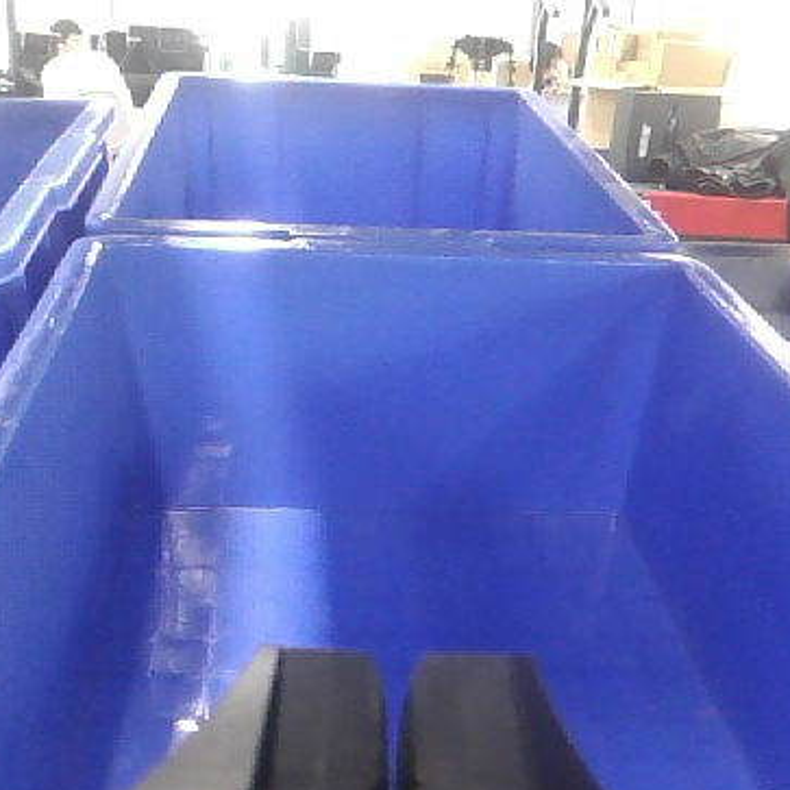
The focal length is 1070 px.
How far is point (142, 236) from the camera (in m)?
0.593
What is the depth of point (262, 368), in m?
0.617
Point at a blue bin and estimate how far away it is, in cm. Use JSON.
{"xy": [273, 157], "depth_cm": 100.9}
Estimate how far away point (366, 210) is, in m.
1.032
